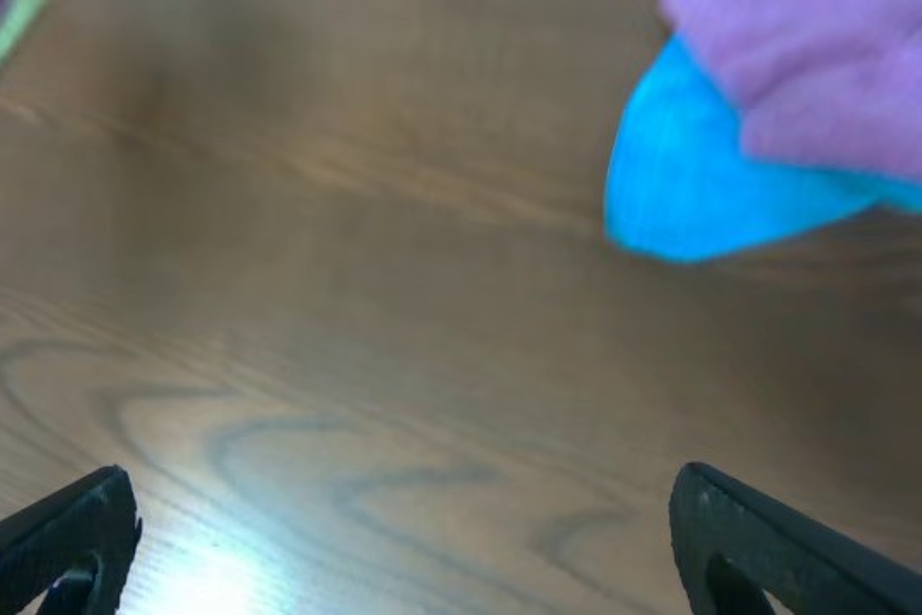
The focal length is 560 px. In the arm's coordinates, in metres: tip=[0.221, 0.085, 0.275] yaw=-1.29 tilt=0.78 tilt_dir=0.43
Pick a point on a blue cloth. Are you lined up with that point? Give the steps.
Blue cloth: at (700, 204)
Going straight down, the gripper lands at: (458, 501)
Error right in the image ≈ 0.181 m
Error up in the image ≈ 0.204 m
Image right, in the arm's axes = (cos(yaw), sin(yaw)) = (cos(-1.29), sin(-1.29)) = (0.277, -0.961)
Image up, in the arm's axes = (-sin(yaw), cos(yaw)) = (0.961, 0.277)
Move = error right * image right + error up * image up = 0.181 * (0.277, -0.961) + 0.204 * (0.961, 0.277) = (0.246, -0.117) m
Target = tip + move = (0.221, 0.085) + (0.246, -0.117) = (0.467, -0.032) m
Distance to move = sqrt(0.246^2 + (-0.117)^2) = 0.272 m
Lined up (within 0.02 m)? 0.272 >= 0.02, so no
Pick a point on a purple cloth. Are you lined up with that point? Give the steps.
Purple cloth: at (827, 67)
Going straight down, the gripper lands at: (458, 501)
Error right in the image ≈ 0.257 m
Error up in the image ≈ 0.278 m
Image right, in the arm's axes = (cos(yaw), sin(yaw)) = (cos(-1.29), sin(-1.29)) = (0.277, -0.961)
Image up, in the arm's axes = (-sin(yaw), cos(yaw)) = (0.961, 0.277)
Move = error right * image right + error up * image up = 0.257 * (0.277, -0.961) + 0.278 * (0.961, 0.277) = (0.338, -0.170) m
Target = tip + move = (0.221, 0.085) + (0.338, -0.170) = (0.559, -0.085) m
Distance to move = sqrt(0.338^2 + (-0.170)^2) = 0.378 m
Lined up (within 0.02 m)? 0.378 >= 0.02, so no
